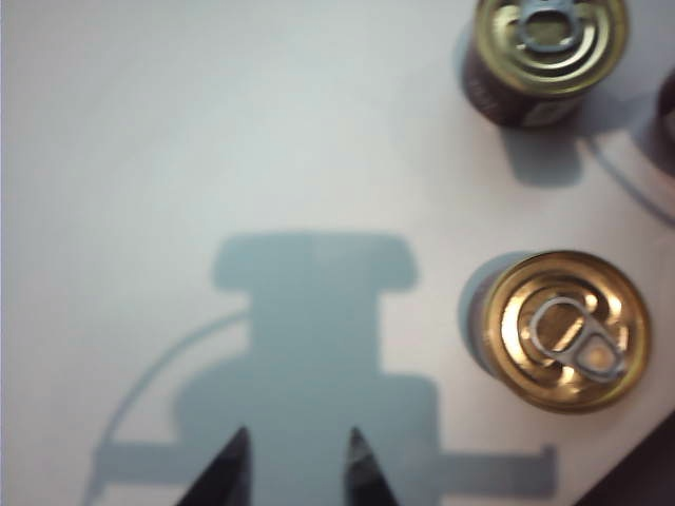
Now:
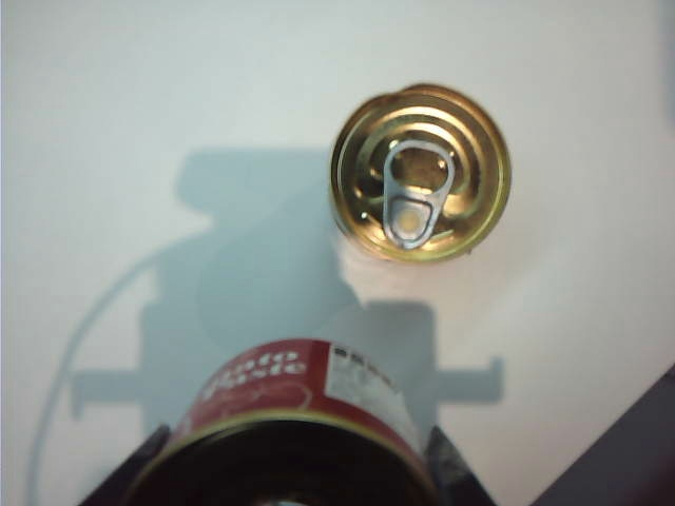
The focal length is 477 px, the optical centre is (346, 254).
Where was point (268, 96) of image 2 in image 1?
out of view
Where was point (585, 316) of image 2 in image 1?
out of view
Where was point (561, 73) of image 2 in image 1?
out of view
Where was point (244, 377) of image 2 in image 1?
moved
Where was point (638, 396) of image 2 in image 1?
out of view
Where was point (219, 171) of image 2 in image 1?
[347, 36]
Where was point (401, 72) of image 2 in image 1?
out of view
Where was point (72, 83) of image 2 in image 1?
out of view
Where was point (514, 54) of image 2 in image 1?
out of view
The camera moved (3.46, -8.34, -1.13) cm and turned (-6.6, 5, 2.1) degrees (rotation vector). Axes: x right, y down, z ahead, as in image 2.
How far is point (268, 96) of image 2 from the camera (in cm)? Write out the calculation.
Same point in image 1: out of view, so can't triangulate
Estimated depth: about 21.1 cm
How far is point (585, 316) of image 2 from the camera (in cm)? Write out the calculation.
Same point in image 1: out of view, so can't triangulate
Estimated depth: about 21.3 cm
